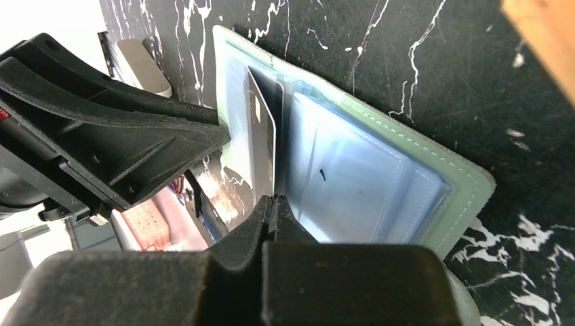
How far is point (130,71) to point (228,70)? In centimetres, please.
19.3 centimeters
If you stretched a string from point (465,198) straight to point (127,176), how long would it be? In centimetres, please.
19.0 centimeters
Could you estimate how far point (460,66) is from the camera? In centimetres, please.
7.9 centimeters
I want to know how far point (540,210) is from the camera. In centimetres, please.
7.5 centimeters
